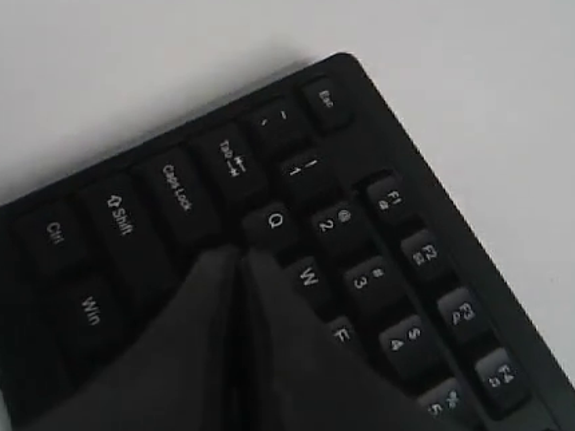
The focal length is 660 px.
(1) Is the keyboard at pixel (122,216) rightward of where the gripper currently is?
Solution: No.
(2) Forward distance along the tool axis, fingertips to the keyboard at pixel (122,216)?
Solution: 7.6 cm forward.
